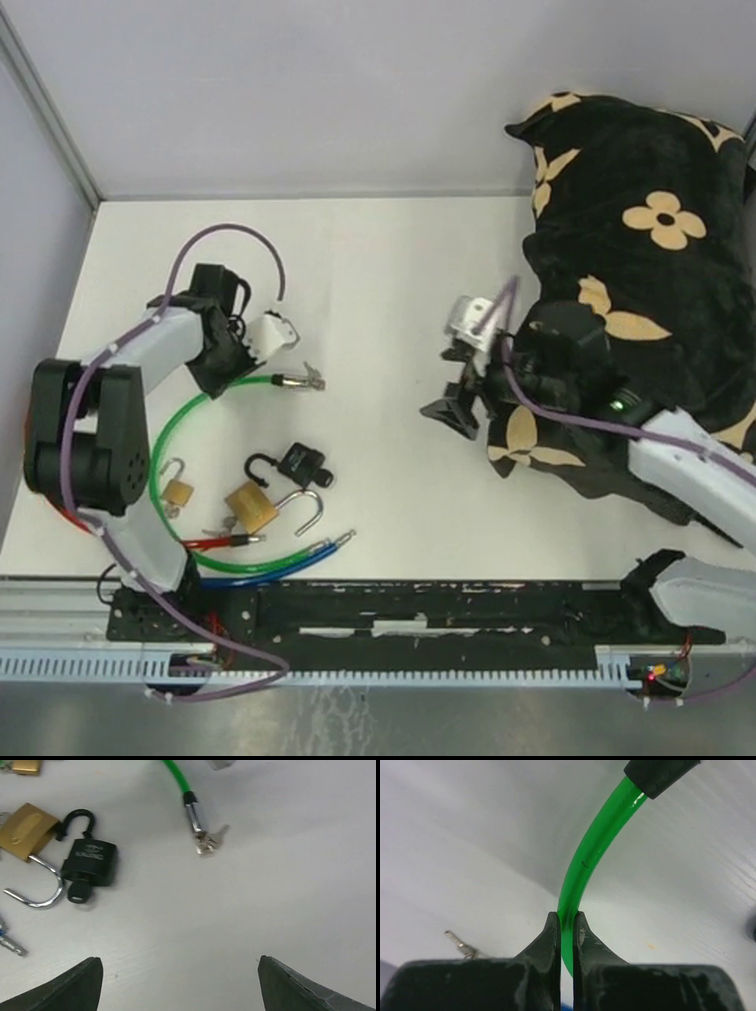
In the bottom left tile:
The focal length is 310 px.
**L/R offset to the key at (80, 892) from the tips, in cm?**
11.4 centimeters left.

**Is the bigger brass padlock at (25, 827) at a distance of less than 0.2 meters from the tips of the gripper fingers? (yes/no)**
No.

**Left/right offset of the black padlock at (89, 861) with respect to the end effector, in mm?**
104 millimeters left.

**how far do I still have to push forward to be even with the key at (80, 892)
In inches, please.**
6.6 inches.

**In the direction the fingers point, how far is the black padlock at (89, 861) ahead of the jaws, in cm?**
19.7 centimeters.

